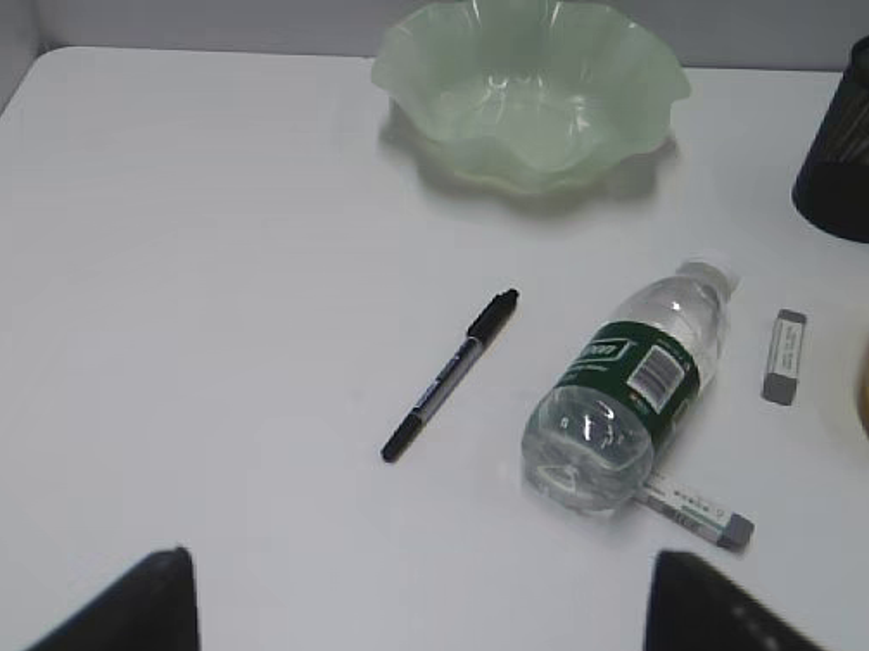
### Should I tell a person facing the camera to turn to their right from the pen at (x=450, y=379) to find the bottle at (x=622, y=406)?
No

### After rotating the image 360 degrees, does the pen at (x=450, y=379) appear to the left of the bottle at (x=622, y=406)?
Yes

